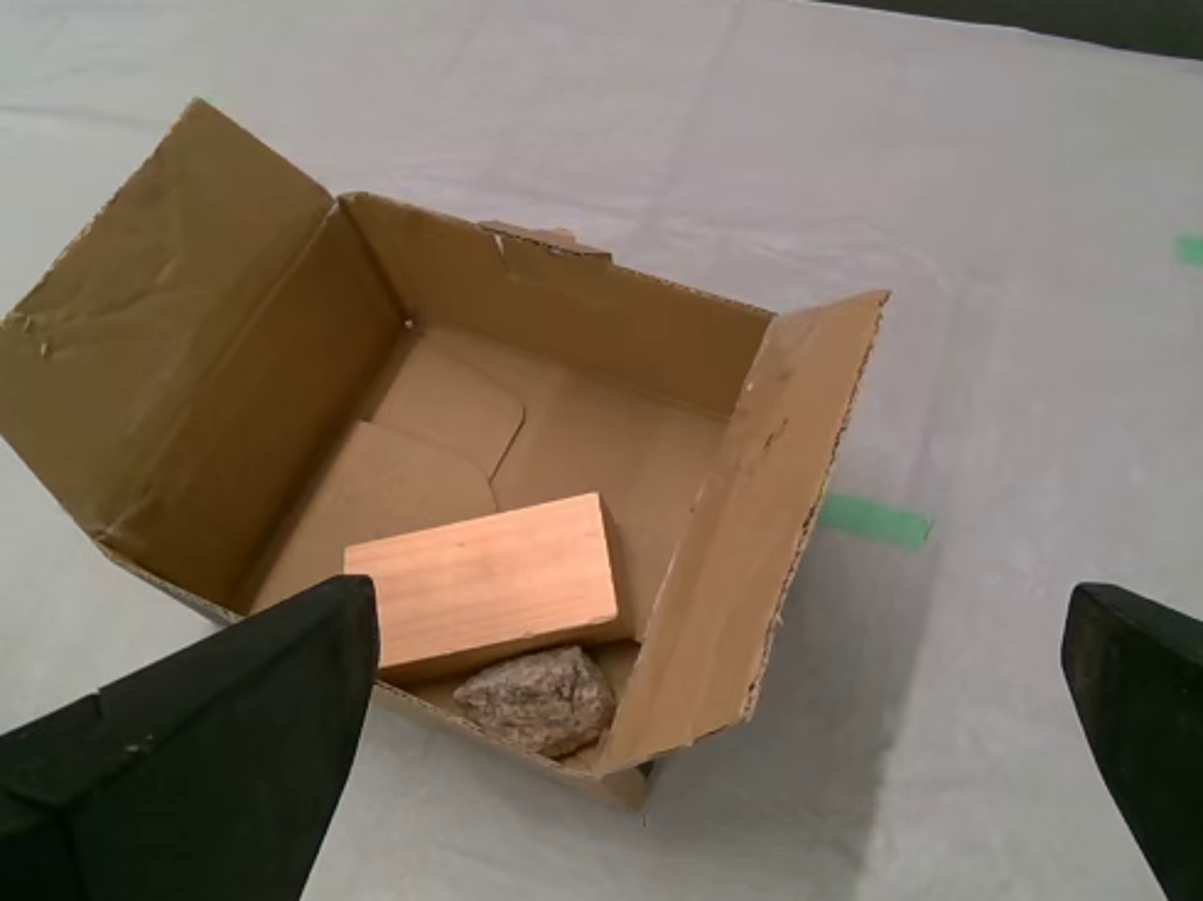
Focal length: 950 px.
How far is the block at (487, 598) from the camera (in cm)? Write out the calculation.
Actual size ≈ 6.3 cm
Edges: (471, 522), (501, 658)
Apparent size = √((501 - 471)² + (658 - 522)²) = 139 px
Depth = focal length × actual size / apparent size = 950 × 6.3 / 139 = 43.1 cm
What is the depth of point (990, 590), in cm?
44.4
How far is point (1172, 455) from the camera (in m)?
0.47
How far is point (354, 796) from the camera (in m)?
0.42
